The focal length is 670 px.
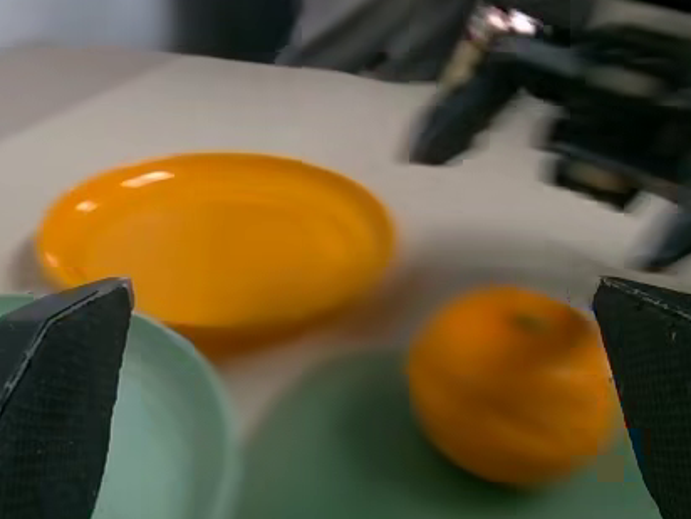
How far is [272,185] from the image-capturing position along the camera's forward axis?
444 mm

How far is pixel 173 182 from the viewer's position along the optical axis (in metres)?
0.437

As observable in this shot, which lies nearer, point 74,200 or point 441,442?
point 441,442

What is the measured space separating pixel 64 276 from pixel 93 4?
68.9 cm

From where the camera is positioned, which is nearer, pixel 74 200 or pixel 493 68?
pixel 493 68

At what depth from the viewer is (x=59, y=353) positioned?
74 millimetres

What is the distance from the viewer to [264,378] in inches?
11.55

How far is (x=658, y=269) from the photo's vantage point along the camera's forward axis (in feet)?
0.704

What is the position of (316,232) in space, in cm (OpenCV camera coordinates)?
(-1.8, -1.6, 40.5)

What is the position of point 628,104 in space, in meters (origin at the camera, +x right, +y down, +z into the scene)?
(0.097, -0.053, 0.231)

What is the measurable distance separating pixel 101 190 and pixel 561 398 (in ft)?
0.990

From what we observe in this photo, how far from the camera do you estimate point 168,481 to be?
0.232m

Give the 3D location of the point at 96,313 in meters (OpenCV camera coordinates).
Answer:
(-0.033, 0.007, 0.087)

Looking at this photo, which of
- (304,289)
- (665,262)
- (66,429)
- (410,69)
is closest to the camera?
(66,429)

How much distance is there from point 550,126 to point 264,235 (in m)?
0.196

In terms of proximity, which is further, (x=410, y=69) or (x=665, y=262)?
(x=410, y=69)

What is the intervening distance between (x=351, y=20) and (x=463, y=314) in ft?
2.096

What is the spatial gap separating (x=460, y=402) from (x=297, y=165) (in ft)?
0.837

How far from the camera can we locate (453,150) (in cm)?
26.8

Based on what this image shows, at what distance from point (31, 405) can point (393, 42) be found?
0.802m

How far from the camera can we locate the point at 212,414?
0.773 feet

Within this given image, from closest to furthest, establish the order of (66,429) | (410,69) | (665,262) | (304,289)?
1. (66,429)
2. (665,262)
3. (304,289)
4. (410,69)

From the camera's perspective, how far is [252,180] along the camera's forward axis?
1.463 ft
